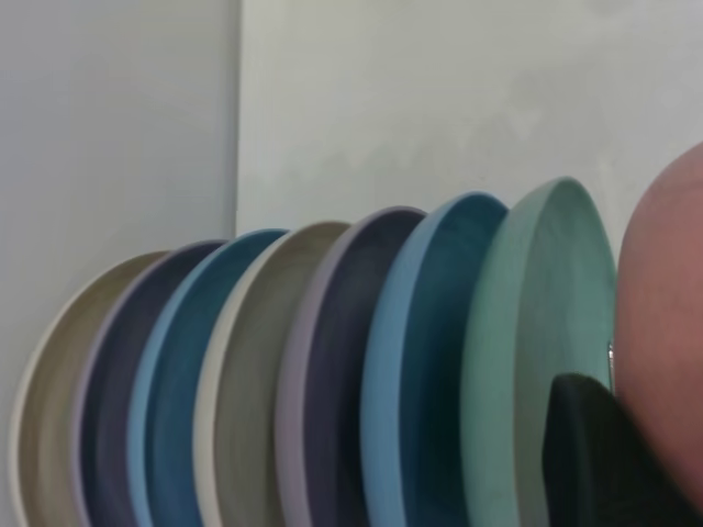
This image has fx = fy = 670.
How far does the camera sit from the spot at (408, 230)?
The z-distance from the camera to the spot at (408, 230) is 30.4 cm.
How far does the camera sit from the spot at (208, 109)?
The z-distance from the camera to the spot at (208, 109) is 51.1 cm.
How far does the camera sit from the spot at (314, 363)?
The z-distance from the camera to the spot at (314, 363) is 23.7 cm.
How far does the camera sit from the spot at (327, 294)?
The z-distance from the camera to the spot at (327, 294) is 24.9 cm.
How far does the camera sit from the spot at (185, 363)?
The z-distance from the camera to the spot at (185, 363) is 27.9 cm.
